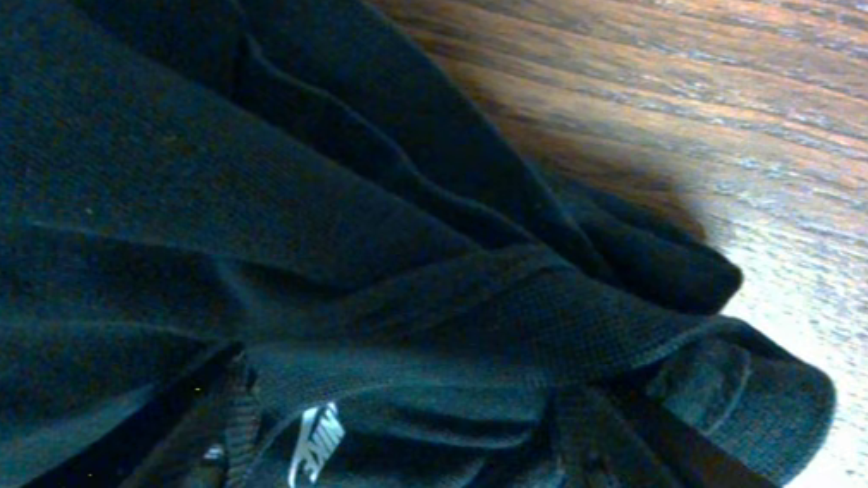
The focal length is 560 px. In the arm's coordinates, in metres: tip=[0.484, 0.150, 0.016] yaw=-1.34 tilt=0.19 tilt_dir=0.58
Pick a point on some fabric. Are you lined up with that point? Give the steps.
Fabric: pixel (188, 170)
Going straight down, the gripper lands at: (404, 381)
Error right in the image ≈ -0.032 m
Error up in the image ≈ 0.037 m
Image right, in the arm's axes = (cos(yaw), sin(yaw)) = (cos(-1.34), sin(-1.34)) = (0.229, -0.973)
Image up, in the arm's axes = (-sin(yaw), cos(yaw)) = (0.973, 0.229)
Move = error right · image right + error up · image up = -0.032 · (0.229, -0.973) + 0.037 · (0.973, 0.229) = (0.029, 0.040) m
New position = tip + move = (0.484, 0.150) + (0.029, 0.040) = (0.513, 0.190) m
Distance to move = √(0.029² + 0.040²) = 0.049 m
Lined up (within 0.02 m)? 0.049 ≥ 0.02, so no
